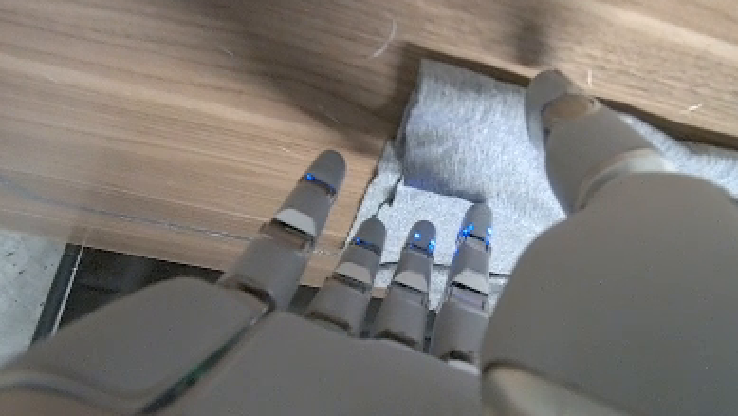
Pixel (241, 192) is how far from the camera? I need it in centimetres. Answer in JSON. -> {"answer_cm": 32.6}
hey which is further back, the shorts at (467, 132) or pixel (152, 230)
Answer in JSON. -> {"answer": "pixel (152, 230)"}
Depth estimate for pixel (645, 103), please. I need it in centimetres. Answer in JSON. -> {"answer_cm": 14.0}
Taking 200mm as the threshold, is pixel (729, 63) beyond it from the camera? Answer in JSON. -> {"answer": false}
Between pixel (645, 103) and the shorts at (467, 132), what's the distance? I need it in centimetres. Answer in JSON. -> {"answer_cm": 6.5}
